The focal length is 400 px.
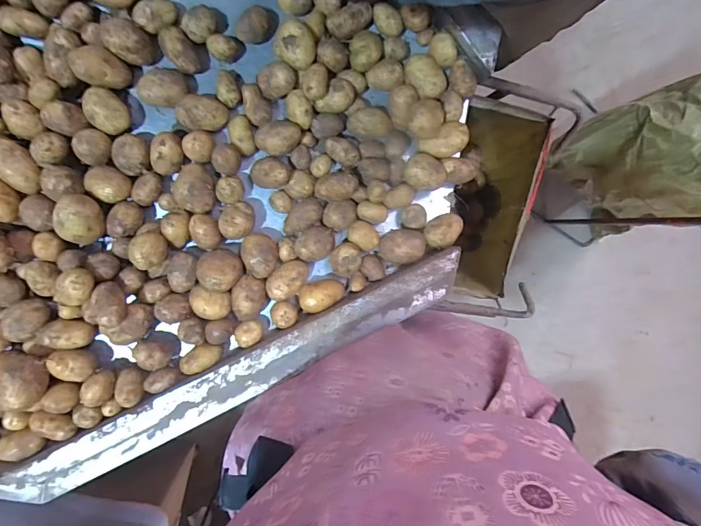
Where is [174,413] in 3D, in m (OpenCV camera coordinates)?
(-0.203, 0.174, 0.459)

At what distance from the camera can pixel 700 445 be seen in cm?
139.9

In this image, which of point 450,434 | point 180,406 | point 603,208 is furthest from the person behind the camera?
point 603,208

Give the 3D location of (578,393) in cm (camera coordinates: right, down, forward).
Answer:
(76.3, 43.9, 133.2)

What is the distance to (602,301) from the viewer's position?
132.4 cm

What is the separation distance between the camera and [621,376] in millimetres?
1349

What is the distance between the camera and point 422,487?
182 millimetres

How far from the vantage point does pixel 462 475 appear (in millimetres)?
184

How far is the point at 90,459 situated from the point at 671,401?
67.19 inches

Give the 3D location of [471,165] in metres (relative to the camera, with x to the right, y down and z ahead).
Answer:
(0.157, -0.126, 0.516)

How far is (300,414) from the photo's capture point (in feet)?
1.207

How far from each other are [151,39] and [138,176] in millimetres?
159

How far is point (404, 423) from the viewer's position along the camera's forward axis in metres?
0.235

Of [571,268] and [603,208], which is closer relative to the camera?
[603,208]

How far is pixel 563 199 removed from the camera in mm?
1287

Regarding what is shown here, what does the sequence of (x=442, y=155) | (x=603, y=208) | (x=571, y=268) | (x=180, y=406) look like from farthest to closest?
(x=571, y=268) → (x=603, y=208) → (x=442, y=155) → (x=180, y=406)

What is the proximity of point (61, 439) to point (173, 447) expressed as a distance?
0.257m

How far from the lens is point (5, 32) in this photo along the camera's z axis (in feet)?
1.452

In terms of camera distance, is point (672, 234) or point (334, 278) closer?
point (334, 278)

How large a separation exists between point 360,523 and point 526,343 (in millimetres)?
1285

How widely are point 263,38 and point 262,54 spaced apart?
19 millimetres

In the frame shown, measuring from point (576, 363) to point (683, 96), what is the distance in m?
0.862

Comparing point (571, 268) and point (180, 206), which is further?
point (571, 268)
